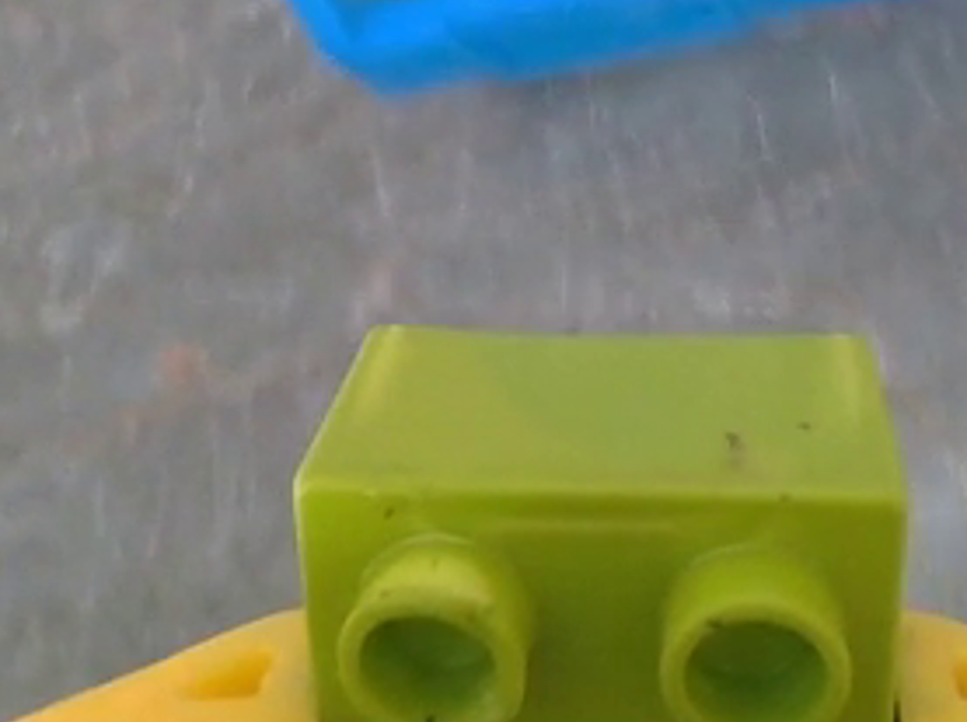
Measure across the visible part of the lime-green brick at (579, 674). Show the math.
True span: about 3.0 cm
Opposite edges: (315, 674), (891, 674)
Span in the image = 891 - 315 = 576 px
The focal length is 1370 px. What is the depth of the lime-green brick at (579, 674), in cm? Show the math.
Distance = focal length * true span / span in the image = 1370 * 3.0 / 576 = 7.1 cm
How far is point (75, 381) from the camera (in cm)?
45.4
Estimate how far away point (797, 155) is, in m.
0.367
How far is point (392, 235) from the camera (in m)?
0.416
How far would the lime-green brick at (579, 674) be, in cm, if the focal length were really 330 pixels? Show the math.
Distance = focal length * true span / span in the image = 330 * 3.0 / 576 = 1.7 cm
